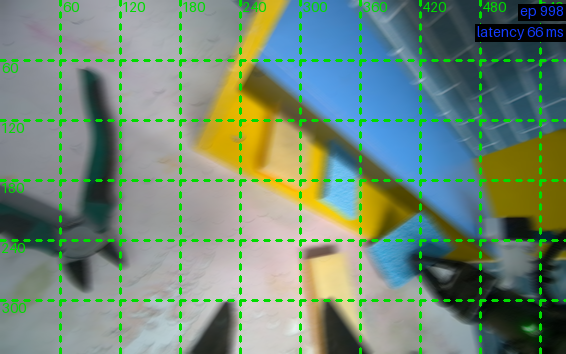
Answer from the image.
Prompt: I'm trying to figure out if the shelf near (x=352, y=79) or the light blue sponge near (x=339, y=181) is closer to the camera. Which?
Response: the shelf

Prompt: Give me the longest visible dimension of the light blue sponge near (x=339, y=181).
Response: about 0.119m

